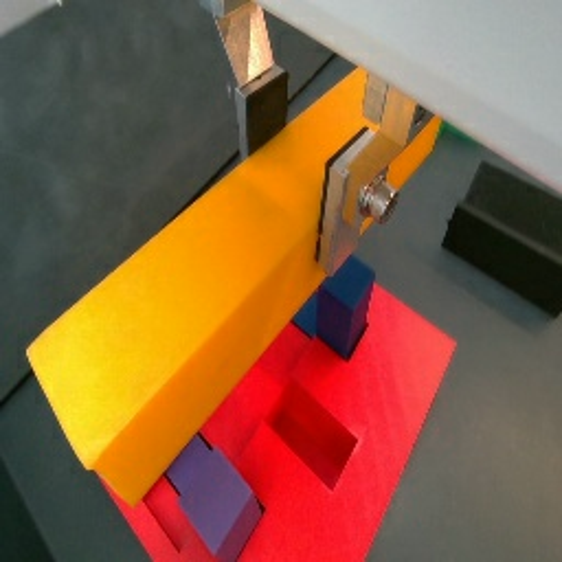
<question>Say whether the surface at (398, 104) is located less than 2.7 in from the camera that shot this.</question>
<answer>no</answer>
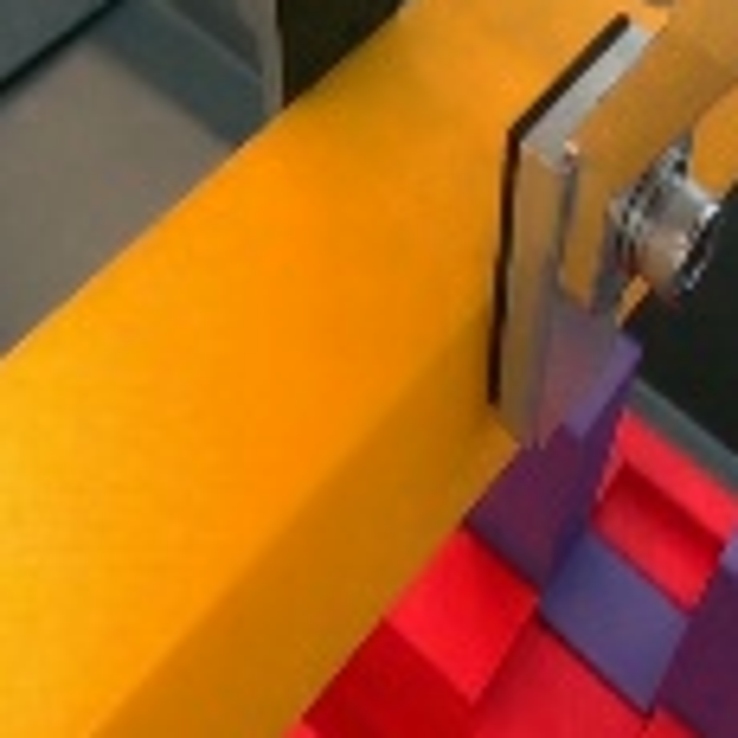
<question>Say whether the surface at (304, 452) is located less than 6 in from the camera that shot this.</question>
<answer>yes</answer>
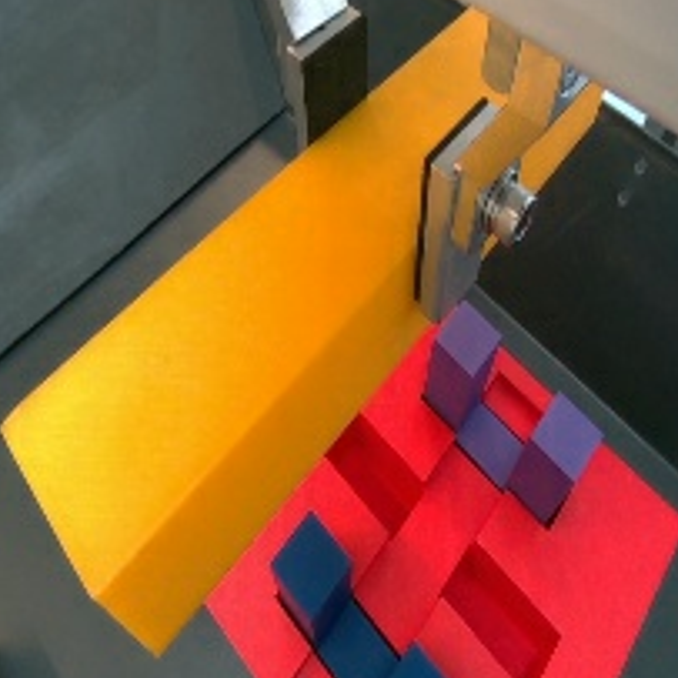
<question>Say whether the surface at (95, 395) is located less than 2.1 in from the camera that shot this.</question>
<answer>no</answer>
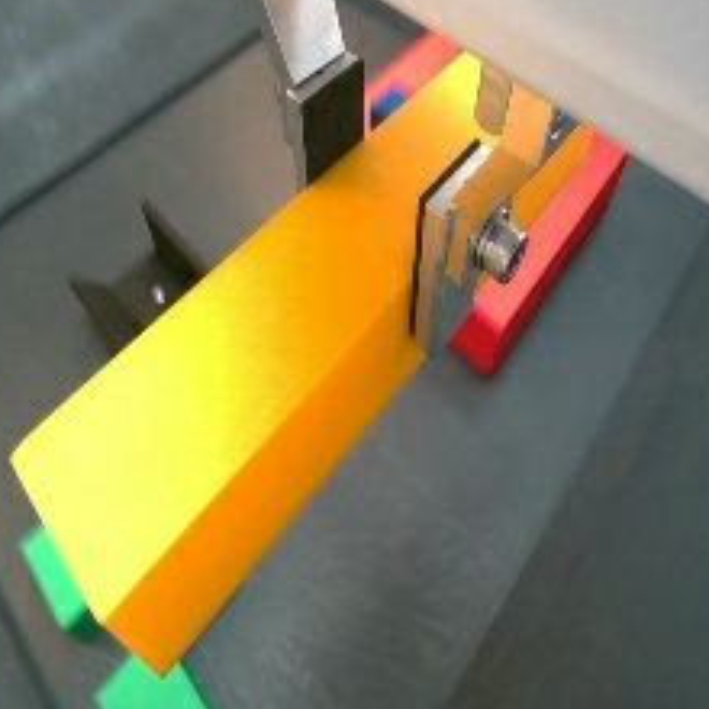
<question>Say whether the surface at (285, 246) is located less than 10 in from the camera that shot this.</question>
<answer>yes</answer>
